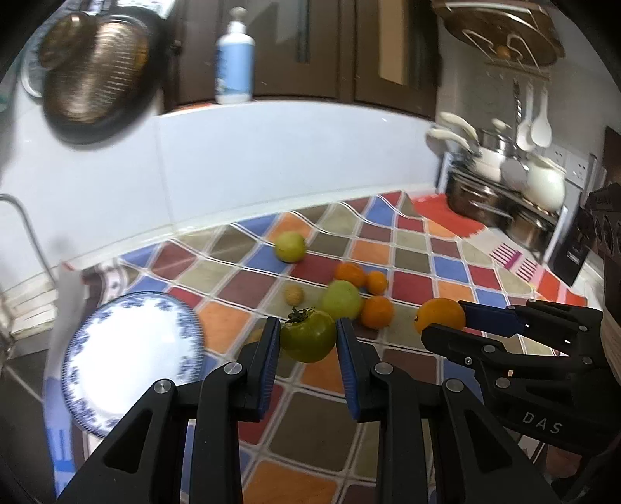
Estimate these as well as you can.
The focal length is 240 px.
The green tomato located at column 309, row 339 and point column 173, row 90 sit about 44.1 cm from each other.
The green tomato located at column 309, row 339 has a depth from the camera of 10.9 cm.
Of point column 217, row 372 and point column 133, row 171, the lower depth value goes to point column 217, row 372.
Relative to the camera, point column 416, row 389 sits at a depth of 6.4 cm.
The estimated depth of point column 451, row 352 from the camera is 11.0 cm.
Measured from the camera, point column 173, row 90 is 27.9 cm away.
